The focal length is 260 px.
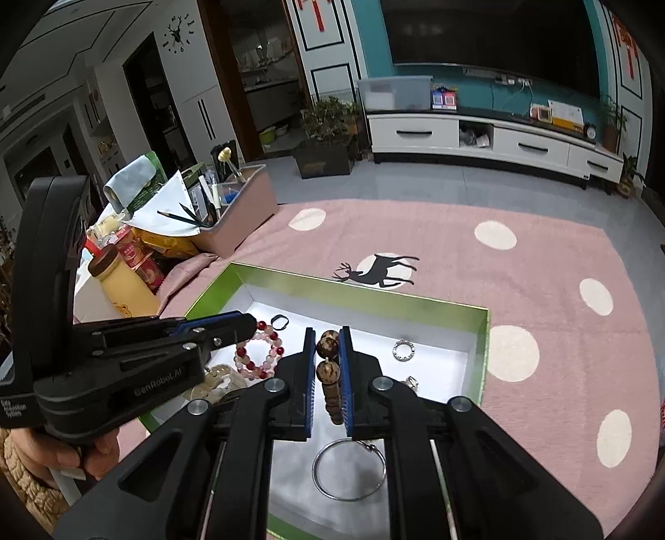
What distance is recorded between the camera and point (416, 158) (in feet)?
5.137

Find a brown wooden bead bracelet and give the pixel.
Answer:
(327,370)

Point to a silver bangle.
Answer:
[349,470]

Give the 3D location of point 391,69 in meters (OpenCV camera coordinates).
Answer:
(0.448, -1.429, 1.378)

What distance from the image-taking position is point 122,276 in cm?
29.6

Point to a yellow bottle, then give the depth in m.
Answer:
[125, 283], 0.298 m

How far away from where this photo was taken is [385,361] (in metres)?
0.234

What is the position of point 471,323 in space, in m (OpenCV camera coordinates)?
(0.119, 0.045, 0.187)

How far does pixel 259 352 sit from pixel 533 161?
185.4 centimetres

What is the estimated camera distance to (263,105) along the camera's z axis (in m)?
2.594

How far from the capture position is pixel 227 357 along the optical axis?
10.65 inches

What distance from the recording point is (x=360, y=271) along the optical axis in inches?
13.27

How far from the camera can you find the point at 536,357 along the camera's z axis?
0.188 m

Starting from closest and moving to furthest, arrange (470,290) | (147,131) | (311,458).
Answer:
1. (311,458)
2. (470,290)
3. (147,131)

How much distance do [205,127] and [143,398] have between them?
295.3 cm

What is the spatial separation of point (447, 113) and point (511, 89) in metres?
0.636

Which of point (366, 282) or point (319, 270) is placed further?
point (319, 270)

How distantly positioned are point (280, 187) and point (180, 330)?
1738 mm

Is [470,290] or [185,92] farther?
[185,92]

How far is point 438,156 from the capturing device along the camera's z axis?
1.493m
